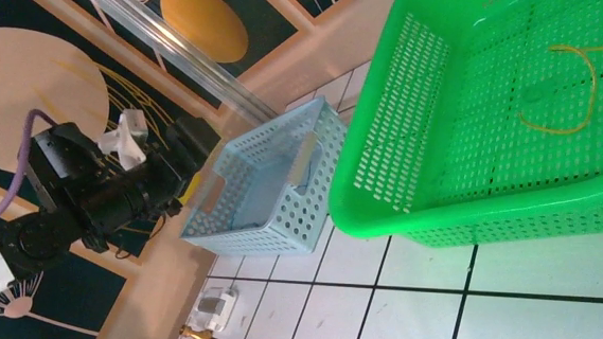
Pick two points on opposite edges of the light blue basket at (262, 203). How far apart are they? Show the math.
Physical span ≈ 24.1 cm
Opposite edges: (242, 254), (304, 105)
Apparent span = √((304 - 242)² + (254 - 105)²) = 161 px
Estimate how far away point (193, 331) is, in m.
0.64
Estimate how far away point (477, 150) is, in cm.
40.5
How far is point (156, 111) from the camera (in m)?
0.82
